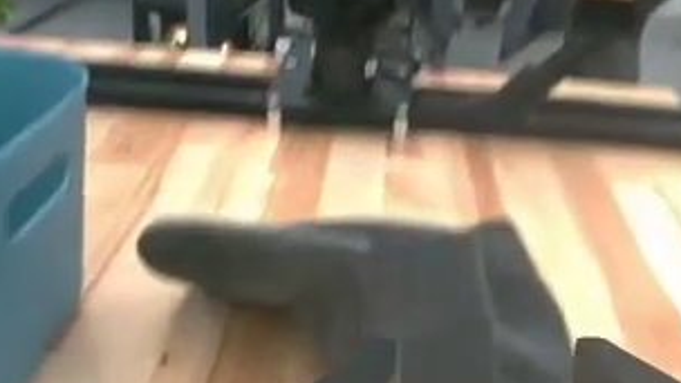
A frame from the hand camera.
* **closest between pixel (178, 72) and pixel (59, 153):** pixel (59, 153)
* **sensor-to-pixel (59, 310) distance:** 36.4 centimetres
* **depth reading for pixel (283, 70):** 68.9 centimetres
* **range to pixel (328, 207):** 51.1 centimetres
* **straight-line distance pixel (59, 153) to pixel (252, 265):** 9.8 centimetres
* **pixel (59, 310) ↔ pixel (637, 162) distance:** 46.8 centimetres
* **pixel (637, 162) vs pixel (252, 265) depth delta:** 27.8 centimetres
